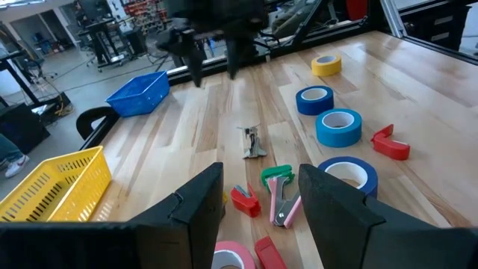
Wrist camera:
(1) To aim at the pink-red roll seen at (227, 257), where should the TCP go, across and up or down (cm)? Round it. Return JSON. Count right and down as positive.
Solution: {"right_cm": -2, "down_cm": 12}
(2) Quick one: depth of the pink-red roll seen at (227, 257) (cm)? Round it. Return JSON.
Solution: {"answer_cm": 22}
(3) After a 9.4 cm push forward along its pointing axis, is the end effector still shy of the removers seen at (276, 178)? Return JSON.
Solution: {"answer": true}
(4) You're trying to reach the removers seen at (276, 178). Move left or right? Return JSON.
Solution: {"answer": "right"}
